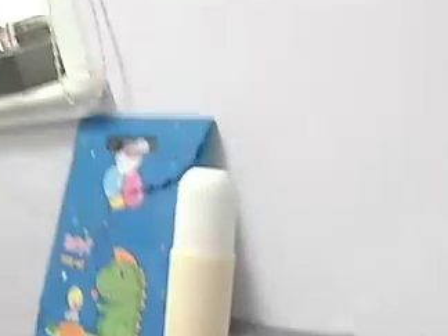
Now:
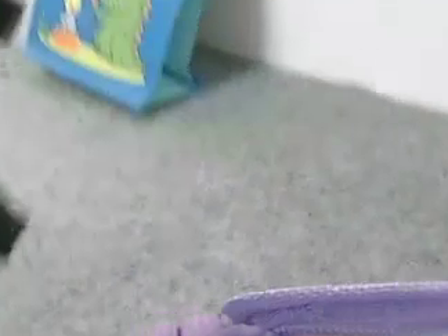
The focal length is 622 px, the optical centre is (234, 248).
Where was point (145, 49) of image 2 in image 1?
[145, 335]
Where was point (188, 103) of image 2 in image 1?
out of view
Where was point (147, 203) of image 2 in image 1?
out of view
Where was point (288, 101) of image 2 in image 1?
out of view
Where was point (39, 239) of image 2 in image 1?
out of view
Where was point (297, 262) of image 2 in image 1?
out of view
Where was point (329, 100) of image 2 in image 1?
out of view
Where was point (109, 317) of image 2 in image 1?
out of view
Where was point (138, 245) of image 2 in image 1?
out of view
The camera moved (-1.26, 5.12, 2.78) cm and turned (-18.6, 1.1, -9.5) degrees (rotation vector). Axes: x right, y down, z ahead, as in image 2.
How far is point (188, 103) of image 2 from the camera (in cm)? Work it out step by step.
Match in image 1: out of view, so can't triangulate
Estimated depth ≈ 57.6 cm
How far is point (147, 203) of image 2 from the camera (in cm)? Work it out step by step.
Match in image 1: out of view, so can't triangulate
Estimated depth ≈ 45.9 cm
